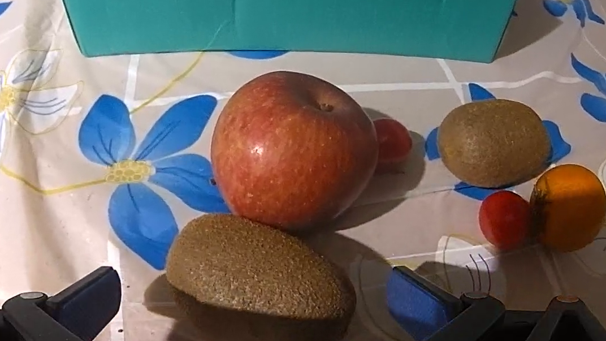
**Question:** To reach the orange fruit @ <568, 201>, which way would the red apple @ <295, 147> need to slide across the image, right or left?
**Answer:** Right.

**Question:** On screen, must the red apple move down or up to reach the orange fruit @ <568, 201>?
**Answer:** Down.

**Question:** Hey, quick question: would the red apple be too wide for the gripper if the fingers open to 10 cm?
**Answer:** No.

